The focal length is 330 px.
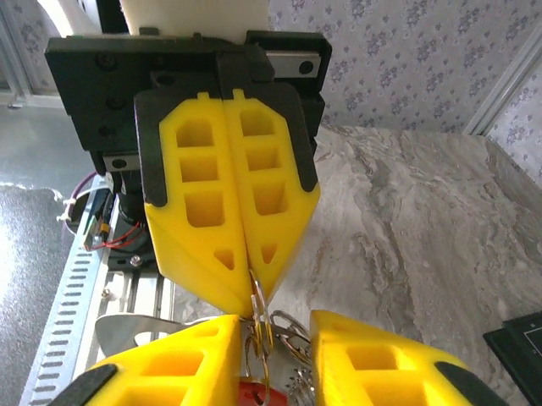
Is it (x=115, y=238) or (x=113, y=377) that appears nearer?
(x=113, y=377)

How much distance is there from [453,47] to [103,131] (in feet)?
2.564

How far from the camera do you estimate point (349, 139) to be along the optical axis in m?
0.692

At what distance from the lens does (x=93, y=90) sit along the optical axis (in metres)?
0.111

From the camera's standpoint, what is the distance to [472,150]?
746 millimetres

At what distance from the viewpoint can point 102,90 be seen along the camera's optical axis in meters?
0.112

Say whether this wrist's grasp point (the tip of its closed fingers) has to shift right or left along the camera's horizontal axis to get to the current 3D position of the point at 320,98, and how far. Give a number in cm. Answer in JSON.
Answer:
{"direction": "right", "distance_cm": 2.1}

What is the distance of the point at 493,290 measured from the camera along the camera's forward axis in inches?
18.99

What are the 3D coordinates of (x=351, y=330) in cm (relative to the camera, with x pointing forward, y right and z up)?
(7.8, 1.9, -3.0)

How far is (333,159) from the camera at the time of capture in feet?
2.089

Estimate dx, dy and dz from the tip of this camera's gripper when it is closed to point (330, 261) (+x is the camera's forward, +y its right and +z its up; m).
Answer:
(0.378, 0.082, -0.048)

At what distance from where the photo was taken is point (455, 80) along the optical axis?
2.463 feet

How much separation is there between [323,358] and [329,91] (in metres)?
0.724

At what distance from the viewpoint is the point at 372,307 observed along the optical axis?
16.98 inches

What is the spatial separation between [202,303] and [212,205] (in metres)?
0.333

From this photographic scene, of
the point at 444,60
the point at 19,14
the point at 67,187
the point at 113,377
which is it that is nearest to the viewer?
the point at 113,377

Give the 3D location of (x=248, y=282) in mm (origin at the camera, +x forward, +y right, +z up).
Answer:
(87, -6, -21)

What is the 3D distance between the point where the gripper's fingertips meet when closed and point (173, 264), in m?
0.034

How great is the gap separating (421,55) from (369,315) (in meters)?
0.566

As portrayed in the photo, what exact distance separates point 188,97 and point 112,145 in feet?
0.155

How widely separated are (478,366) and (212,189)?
17.90 inches

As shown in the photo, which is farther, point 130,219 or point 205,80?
point 130,219

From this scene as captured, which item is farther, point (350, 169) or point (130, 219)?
point (350, 169)

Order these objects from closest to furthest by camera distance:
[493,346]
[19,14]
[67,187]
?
1. [493,346]
2. [67,187]
3. [19,14]

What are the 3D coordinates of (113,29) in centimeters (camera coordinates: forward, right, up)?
(20.9, -10.1, 11.1)

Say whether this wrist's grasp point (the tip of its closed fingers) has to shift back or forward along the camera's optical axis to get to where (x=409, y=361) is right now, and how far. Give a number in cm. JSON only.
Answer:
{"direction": "back", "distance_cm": 2.9}

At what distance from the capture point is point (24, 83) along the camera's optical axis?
1.994 ft
